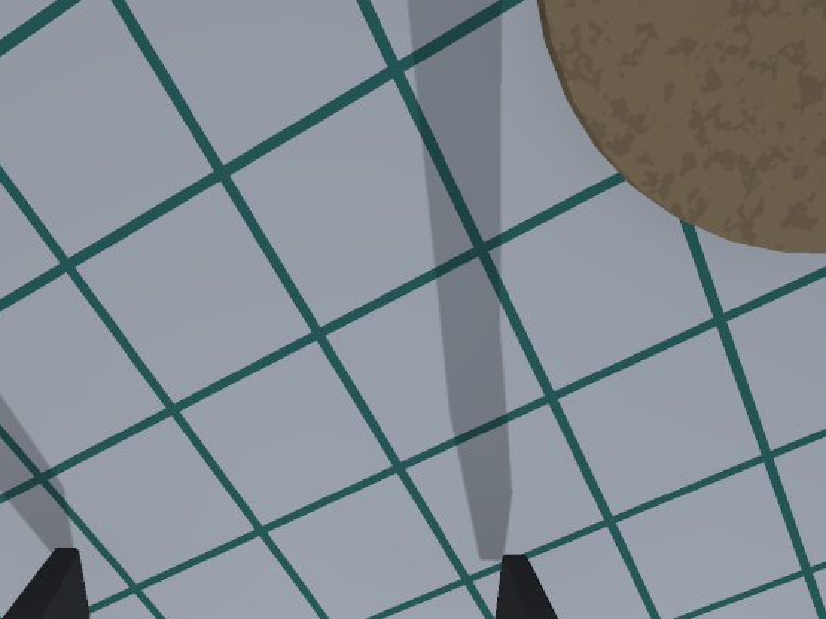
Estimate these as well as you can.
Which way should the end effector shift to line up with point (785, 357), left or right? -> right
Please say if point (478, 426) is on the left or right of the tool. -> right
